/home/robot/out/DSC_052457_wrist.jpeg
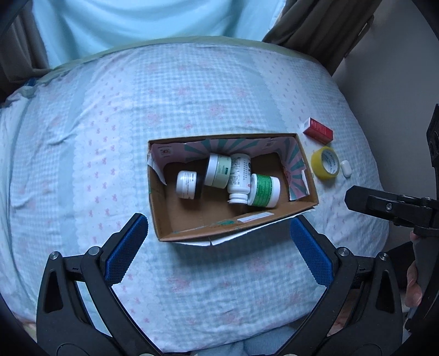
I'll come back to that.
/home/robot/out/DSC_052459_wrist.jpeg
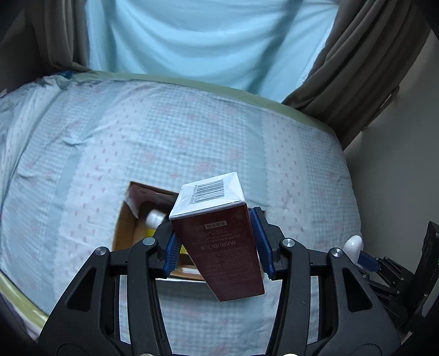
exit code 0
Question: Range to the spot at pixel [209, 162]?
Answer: 23.3 inches

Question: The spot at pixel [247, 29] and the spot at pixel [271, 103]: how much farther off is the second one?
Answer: 9.2 inches

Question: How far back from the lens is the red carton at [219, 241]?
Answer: 3.4 inches

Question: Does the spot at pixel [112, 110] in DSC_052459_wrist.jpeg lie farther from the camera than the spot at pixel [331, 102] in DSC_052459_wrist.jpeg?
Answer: no

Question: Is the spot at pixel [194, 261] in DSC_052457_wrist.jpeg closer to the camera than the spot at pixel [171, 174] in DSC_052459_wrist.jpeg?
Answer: yes

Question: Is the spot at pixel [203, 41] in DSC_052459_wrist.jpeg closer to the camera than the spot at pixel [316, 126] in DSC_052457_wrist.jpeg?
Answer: no

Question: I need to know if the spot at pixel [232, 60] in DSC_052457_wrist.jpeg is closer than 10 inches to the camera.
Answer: no

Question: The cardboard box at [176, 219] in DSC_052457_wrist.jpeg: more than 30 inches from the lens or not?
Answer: no

